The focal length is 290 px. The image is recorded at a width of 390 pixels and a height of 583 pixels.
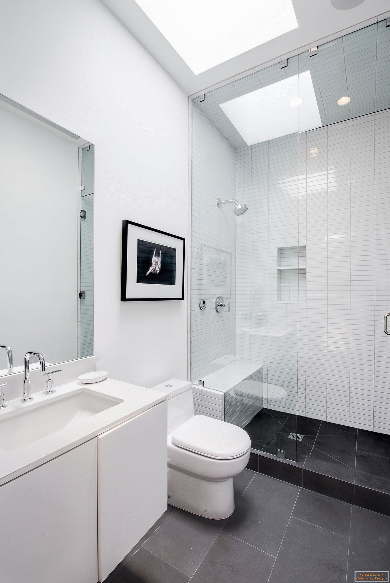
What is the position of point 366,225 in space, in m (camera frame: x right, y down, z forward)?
(1.45, -0.56, 2.44)

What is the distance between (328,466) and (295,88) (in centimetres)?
255

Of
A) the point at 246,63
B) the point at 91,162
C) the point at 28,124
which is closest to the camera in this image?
the point at 28,124

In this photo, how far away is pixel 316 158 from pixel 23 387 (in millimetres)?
2735

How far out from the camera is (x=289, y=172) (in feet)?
6.82

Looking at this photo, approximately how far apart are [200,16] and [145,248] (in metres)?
1.50

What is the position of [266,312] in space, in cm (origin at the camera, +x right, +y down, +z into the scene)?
(53, 16, 213)

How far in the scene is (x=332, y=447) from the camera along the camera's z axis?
2094 millimetres

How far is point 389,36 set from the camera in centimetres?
169

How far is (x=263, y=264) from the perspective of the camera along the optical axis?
7.12 feet

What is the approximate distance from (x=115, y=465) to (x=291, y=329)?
1505mm

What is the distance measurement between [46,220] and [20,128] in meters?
0.36

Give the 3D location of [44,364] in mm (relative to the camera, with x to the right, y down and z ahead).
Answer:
(-577, 282, 1107)

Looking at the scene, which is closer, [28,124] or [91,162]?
[28,124]

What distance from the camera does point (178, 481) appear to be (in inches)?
63.7

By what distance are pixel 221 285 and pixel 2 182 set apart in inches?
61.2

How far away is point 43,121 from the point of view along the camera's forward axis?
1232 mm

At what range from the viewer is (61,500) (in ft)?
2.48

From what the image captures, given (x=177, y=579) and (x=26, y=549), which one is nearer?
(x=26, y=549)

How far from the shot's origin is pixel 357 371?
247 centimetres

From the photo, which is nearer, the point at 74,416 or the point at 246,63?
the point at 74,416

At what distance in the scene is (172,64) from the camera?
195cm

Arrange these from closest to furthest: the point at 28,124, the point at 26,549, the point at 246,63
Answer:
the point at 26,549 < the point at 28,124 < the point at 246,63
